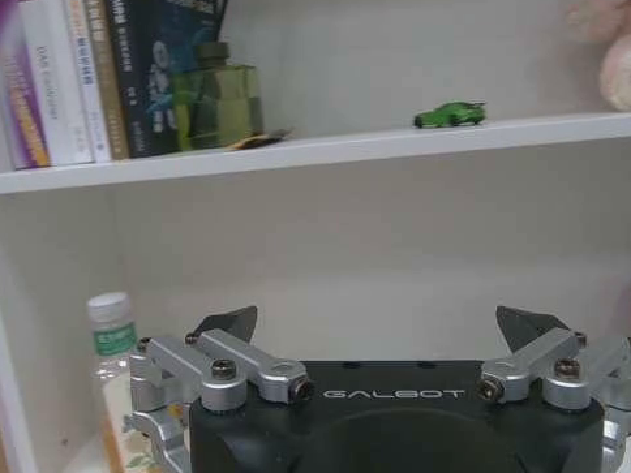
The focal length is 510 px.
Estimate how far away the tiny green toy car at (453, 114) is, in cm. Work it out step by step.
Physical size ≈ 7.5 cm
Edges: (414, 118), (484, 111)
Size in the image = sqrt((484 - 414)^2 + (118 - 111)^2) = 70 px
Depth = focal length * physical size / size in the image = 510 * 7.5 / 70 = 54.6 cm
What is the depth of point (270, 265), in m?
0.730
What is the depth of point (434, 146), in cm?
45.2
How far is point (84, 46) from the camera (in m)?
0.508
